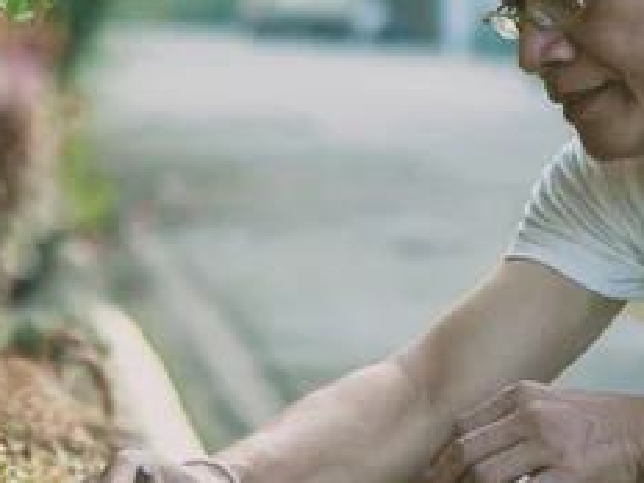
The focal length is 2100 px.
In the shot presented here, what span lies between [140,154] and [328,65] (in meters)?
13.6

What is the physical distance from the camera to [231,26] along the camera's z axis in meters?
52.1

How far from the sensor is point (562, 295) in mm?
2939

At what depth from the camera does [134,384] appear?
4.63 m

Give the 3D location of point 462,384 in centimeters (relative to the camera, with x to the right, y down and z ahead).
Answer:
(19, 19, 286)

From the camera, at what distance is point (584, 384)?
740 cm

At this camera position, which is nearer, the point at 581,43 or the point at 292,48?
the point at 581,43

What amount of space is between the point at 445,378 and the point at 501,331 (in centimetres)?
11

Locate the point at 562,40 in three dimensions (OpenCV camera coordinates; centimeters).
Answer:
(30, -25, 259)

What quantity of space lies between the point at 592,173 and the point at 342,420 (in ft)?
1.73

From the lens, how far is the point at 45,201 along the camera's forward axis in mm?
1376

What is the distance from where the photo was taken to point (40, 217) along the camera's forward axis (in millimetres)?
1395

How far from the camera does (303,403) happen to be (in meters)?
2.71

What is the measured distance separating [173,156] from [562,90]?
558 inches

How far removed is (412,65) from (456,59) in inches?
103

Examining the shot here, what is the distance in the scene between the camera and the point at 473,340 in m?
2.89

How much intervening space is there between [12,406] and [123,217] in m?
9.35

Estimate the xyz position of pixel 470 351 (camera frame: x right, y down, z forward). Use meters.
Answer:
(0.20, 0.15, 2.88)

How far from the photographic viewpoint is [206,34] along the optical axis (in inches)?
1824
